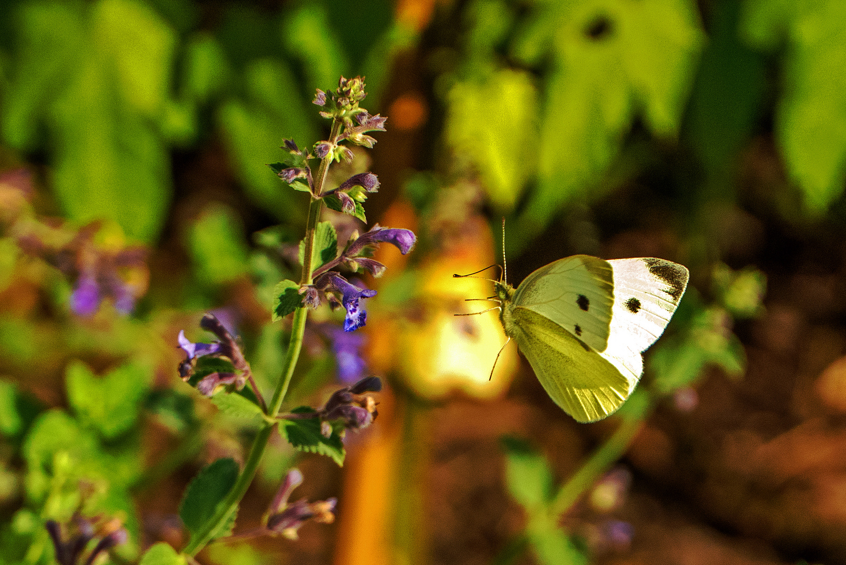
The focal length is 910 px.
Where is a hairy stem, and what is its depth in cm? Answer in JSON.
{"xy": [285, 373], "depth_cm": 13.9}
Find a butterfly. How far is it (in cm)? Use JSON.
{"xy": [589, 326], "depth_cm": 17.2}
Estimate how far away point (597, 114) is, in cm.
23.2
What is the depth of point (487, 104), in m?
0.254
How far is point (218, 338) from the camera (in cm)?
14.5
